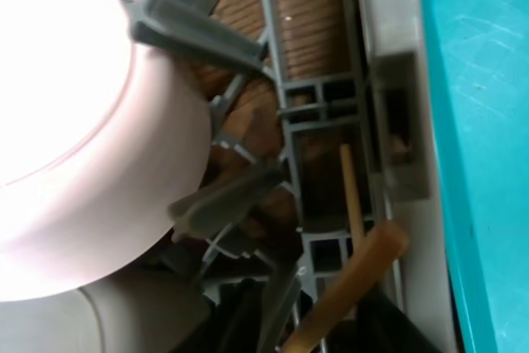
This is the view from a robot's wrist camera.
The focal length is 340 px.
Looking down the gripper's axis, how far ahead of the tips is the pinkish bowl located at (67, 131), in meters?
0.015 m
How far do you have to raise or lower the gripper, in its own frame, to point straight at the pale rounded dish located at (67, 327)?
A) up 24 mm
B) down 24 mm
B
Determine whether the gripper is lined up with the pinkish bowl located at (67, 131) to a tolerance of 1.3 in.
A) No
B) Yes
A
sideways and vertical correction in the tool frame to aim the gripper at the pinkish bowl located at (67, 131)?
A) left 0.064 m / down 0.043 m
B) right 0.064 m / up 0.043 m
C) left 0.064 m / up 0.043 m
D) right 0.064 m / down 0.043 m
C
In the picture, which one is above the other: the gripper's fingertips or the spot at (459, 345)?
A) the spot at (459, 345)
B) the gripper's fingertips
B
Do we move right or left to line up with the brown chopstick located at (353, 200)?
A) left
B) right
B
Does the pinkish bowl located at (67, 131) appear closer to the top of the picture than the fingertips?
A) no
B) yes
B
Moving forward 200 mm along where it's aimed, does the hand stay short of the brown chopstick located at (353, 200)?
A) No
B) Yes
A
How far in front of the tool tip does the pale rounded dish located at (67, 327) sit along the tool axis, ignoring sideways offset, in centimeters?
0.9 cm
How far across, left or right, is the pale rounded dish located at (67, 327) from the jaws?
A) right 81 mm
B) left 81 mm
B
